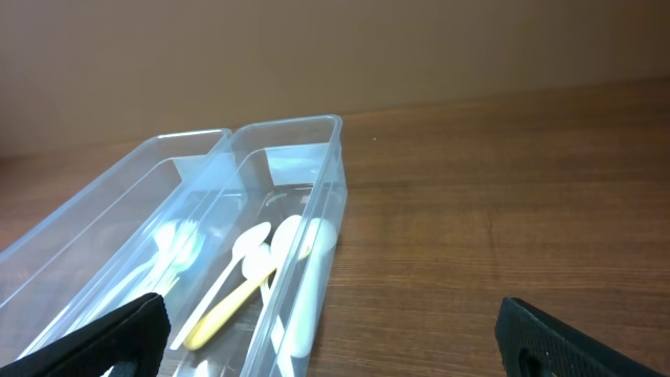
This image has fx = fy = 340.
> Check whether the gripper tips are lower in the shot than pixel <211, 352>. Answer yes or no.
no
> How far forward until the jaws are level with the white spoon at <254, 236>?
25.5 centimetres
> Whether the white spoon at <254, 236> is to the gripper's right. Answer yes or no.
no
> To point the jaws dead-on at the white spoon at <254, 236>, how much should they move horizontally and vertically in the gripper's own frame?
left by 8.9 centimetres, down by 13.9 centimetres
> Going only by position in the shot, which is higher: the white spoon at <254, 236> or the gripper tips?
the white spoon at <254, 236>
